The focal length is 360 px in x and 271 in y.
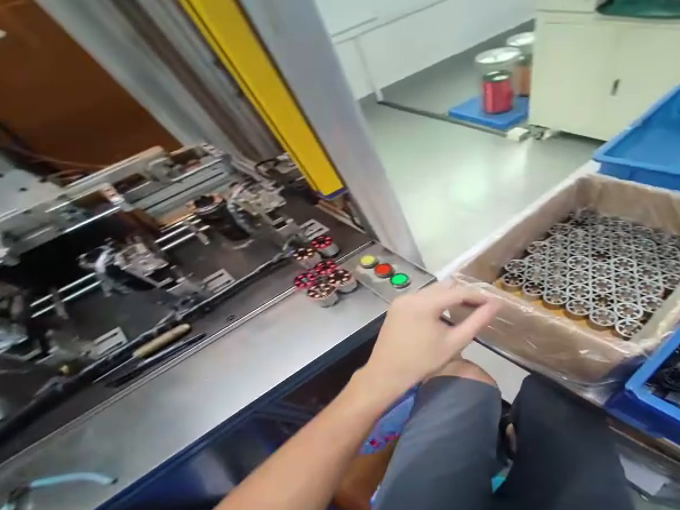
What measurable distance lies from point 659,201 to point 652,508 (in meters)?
1.08

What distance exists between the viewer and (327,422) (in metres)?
0.30

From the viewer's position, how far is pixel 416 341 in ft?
0.98

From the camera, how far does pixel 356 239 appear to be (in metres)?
0.61

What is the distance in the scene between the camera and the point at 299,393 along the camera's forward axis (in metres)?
0.76

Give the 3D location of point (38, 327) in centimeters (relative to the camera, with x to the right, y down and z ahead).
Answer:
(-40.2, 14.2, 59.9)

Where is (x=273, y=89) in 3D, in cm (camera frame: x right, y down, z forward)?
(-5.3, -20.6, 41.2)

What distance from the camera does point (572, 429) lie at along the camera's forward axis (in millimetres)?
433

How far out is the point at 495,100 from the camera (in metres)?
2.19

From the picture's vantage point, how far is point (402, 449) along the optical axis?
0.40m

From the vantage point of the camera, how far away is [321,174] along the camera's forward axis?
486 mm

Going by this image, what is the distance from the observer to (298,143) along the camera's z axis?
45.1 cm

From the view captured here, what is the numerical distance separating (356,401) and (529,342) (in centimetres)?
23.6

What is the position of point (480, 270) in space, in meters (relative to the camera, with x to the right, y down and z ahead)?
(0.205, 0.029, 0.489)
